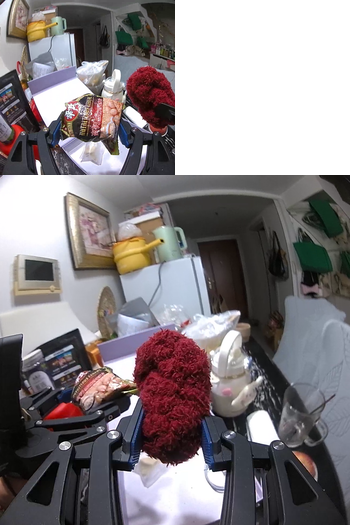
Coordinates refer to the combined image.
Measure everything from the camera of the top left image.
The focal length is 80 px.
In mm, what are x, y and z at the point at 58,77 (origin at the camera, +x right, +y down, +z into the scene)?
(-123, -43, 335)

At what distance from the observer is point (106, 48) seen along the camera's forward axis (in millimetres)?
2090

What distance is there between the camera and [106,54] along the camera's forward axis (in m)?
2.166

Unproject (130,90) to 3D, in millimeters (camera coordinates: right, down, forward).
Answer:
(62, 4, 107)

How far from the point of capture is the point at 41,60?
394mm

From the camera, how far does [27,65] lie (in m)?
0.390

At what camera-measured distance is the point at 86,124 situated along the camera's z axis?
0.241 feet

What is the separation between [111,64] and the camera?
6.767 ft

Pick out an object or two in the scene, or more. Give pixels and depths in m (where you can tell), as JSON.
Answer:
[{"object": "black pouch", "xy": [10, 99]}, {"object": "yarn ball", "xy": [149, 97], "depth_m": 0.088}, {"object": "dark snack bag", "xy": [93, 118], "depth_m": 0.077}, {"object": "plastic bag", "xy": [92, 75], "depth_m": 0.388}, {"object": "small clear packet", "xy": [92, 153]}]

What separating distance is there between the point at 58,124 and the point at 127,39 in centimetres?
207.1

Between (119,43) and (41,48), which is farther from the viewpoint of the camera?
(119,43)

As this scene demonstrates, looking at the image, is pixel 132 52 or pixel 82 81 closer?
pixel 82 81

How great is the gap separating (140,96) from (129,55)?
2303mm

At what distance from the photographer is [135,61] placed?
71.0 cm

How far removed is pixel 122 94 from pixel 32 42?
36.70 inches

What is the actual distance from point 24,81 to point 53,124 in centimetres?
46.0

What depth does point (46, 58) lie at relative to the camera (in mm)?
404

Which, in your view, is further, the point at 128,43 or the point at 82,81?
the point at 128,43
